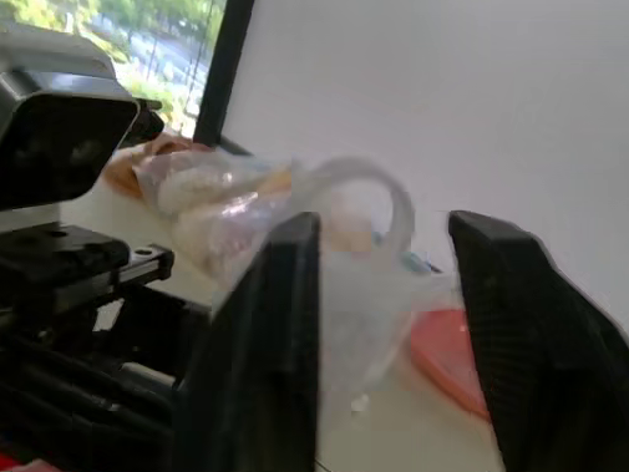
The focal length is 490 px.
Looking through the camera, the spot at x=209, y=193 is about 22 inches away.
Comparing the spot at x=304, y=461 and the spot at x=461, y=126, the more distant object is the spot at x=461, y=126.
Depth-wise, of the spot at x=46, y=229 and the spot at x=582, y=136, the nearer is the spot at x=46, y=229.
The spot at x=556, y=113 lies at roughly 24 inches from the camera.
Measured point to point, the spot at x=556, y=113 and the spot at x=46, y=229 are 25 inches apart.
